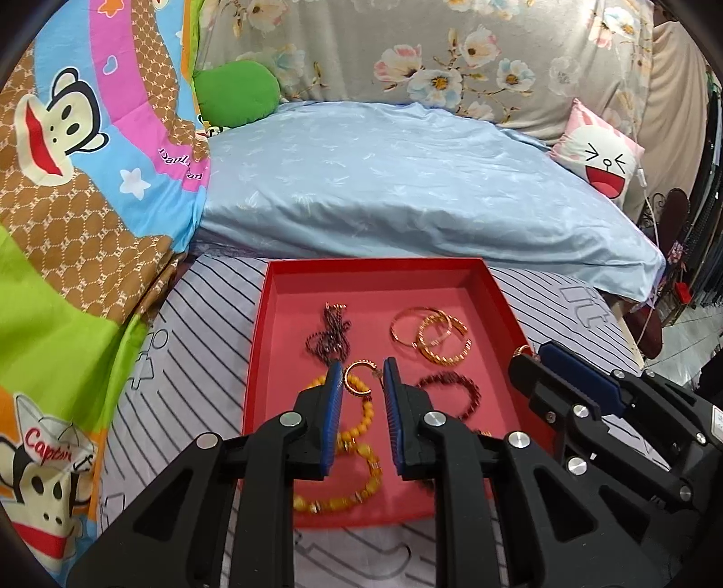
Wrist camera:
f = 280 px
<question>Depth of the point at (434, 463) from the viewer in cm? Tell me briefly.</question>
<answer>It's about 6.4 centimeters away.</answer>
<question>Estimate the camera's range to the point at (378, 435). Use cm. Tell me briefly.</question>
<answer>Roughly 20.9 centimeters.</answer>
<question>is the point at (209, 128) more distant from the lens than the point at (283, 169)</question>
<answer>yes</answer>
<question>When you look at this photo, can you tell me which of the two, the point at (195, 87) or the point at (363, 391), is positioned farther away from the camera that took it? Tell me briefly.</question>
<answer>The point at (195, 87) sits farther back.</answer>
<question>Estimate how far from the lens the point at (509, 246) is. Use cm. Tell me briefly.</question>
<answer>It's about 43.0 centimeters away.</answer>
<question>what is distance between the point at (209, 128) and the point at (434, 463)
Use cm. Tell me briefly.</question>
<answer>I get 95.4 centimeters.</answer>
